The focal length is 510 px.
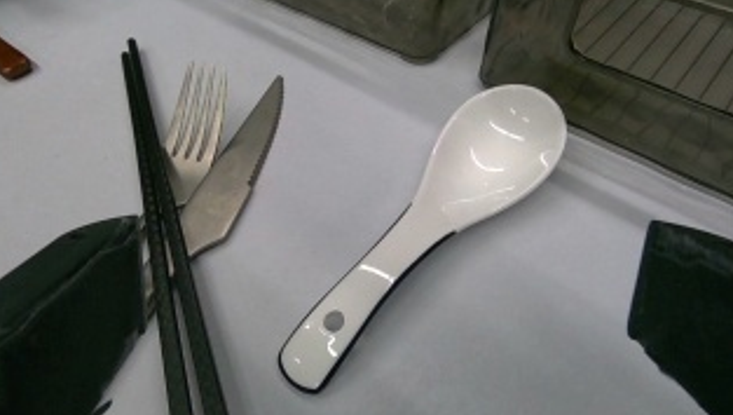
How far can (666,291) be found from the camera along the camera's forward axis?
82 millimetres

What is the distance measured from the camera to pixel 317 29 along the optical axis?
0.26 m

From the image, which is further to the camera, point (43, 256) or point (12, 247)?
point (12, 247)

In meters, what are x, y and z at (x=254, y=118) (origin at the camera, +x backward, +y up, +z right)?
(-0.219, 0.039, -0.049)

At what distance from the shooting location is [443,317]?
0.16 m

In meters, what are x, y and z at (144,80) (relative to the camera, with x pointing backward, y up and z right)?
(-0.232, 0.060, -0.105)

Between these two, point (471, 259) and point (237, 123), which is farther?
point (237, 123)

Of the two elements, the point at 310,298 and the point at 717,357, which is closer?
the point at 717,357

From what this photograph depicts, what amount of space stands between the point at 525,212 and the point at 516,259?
0.02m

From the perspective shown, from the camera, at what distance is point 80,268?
63 mm

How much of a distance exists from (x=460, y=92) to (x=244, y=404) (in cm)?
15.6

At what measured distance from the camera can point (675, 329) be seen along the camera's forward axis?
81 mm

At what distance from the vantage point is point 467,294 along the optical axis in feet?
0.54

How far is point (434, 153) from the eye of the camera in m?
0.19

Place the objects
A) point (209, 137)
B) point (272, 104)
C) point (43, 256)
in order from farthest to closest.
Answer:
point (272, 104) → point (209, 137) → point (43, 256)

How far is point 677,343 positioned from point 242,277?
125 millimetres

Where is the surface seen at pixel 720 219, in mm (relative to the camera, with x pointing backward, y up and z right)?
(-183, -4, 122)

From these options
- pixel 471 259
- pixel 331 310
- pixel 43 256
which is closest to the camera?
pixel 43 256

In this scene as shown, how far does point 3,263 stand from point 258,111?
11.4cm

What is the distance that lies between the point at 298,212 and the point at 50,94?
5.84 inches

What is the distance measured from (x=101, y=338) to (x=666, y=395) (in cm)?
14.3

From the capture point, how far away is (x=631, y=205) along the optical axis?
18.7 centimetres

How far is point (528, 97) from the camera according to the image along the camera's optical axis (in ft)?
0.63
